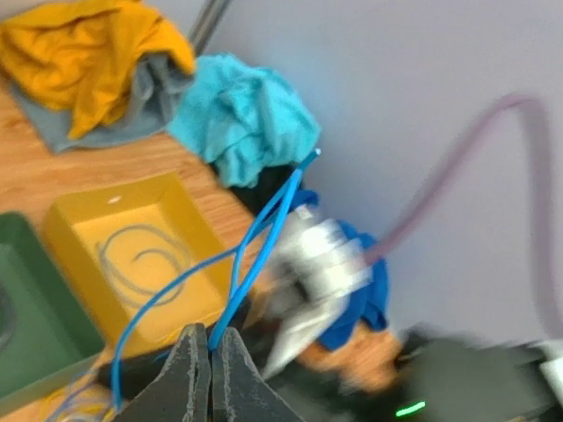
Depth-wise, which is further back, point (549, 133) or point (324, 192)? Point (324, 192)
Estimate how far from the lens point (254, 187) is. 94.5 centimetres
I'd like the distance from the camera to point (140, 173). 84.7 centimetres
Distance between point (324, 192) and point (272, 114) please 17.4 centimetres
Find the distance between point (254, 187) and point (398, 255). 24.3 centimetres
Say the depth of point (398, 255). 95.5 centimetres
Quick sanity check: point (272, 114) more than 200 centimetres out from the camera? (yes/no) No
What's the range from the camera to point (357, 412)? 33.4 centimetres
